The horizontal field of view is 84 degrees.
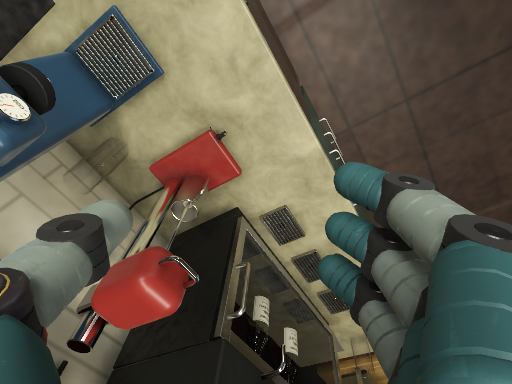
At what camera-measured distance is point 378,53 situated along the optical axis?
1459 mm

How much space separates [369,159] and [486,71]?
0.71 meters

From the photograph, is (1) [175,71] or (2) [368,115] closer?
(1) [175,71]

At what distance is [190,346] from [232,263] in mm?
211

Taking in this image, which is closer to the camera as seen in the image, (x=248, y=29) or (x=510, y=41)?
(x=248, y=29)

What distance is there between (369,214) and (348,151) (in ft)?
1.74

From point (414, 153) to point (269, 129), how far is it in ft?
4.37

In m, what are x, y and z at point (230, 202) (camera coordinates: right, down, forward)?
(-0.083, 0.034, 0.930)

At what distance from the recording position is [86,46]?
2.225 feet

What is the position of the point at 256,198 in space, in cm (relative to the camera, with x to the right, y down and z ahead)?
(0.2, 2.1, 91.4)

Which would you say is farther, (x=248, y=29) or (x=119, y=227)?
(x=248, y=29)

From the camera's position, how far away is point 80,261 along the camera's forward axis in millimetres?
143

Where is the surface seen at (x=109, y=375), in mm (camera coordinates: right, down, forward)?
(-351, 440, 686)

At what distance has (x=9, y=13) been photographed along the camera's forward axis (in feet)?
2.20

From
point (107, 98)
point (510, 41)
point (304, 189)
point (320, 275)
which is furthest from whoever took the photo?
point (510, 41)

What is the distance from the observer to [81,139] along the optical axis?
0.84m

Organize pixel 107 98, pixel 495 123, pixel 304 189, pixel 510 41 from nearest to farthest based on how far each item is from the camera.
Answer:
pixel 107 98 → pixel 304 189 → pixel 510 41 → pixel 495 123

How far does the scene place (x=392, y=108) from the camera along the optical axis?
1.60m

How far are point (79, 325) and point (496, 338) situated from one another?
1.815 feet

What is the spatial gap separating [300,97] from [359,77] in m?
0.69

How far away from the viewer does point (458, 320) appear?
0.226ft

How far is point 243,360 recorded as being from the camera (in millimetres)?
565

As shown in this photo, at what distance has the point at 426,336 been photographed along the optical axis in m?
0.07
